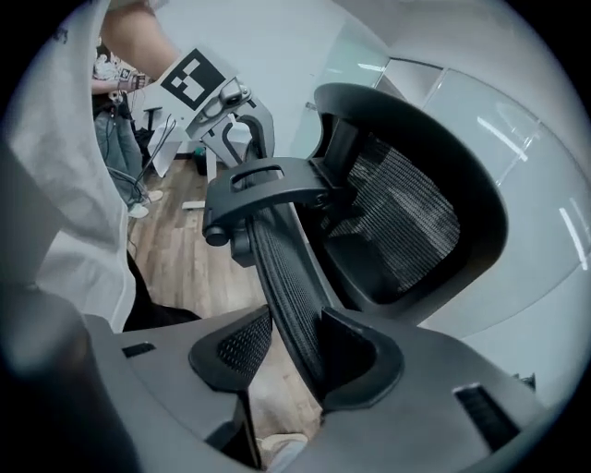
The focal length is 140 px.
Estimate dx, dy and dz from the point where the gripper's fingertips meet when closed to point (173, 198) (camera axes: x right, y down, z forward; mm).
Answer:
(-1074, -379, 859)

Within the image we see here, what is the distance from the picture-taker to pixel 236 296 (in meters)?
0.76

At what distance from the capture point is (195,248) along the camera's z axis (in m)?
0.81

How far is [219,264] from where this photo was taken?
82.0 centimetres

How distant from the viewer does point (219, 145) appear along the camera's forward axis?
0.549 feet

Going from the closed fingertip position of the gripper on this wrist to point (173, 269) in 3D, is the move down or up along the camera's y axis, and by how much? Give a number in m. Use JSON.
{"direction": "down", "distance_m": 0.157}

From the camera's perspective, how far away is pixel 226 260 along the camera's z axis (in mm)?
857

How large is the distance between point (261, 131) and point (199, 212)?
3.547ft

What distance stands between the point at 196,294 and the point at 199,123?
854 millimetres

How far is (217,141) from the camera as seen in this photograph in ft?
0.53

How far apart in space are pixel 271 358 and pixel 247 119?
0.98 meters

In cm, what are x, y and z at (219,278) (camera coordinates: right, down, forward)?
(-47.5, 26.6, 77.4)

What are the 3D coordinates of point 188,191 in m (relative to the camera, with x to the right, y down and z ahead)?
(-0.989, -0.401, 1.064)

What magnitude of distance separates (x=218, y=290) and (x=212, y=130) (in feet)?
2.72

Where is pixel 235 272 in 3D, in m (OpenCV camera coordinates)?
(-0.387, 0.241, 0.834)

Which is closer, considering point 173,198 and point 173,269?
point 173,269

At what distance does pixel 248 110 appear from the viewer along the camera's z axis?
0.15m

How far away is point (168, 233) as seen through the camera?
79.3cm

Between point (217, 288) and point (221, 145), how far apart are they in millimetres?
811

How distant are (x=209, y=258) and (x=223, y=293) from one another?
0.821 ft

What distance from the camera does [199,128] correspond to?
0.454 feet
